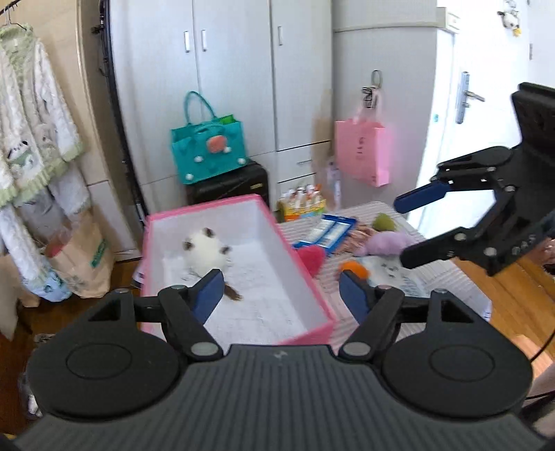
> How far does the dark suitcase lie from the point of view of this shot? Give it in millimeters. Format: JSON
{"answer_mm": 1048}
> How far away from the viewer does the pink paper bag sit? Give it in millimeters. Format: JSON
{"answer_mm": 1109}
> Give the pixel coordinates of the teal felt handbag. Format: JSON
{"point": [206, 152]}
> Which lies at a shorter distance from the camera: the point at (x=104, y=251) or the point at (x=413, y=288)? Format: JSON
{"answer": "point at (x=413, y=288)"}
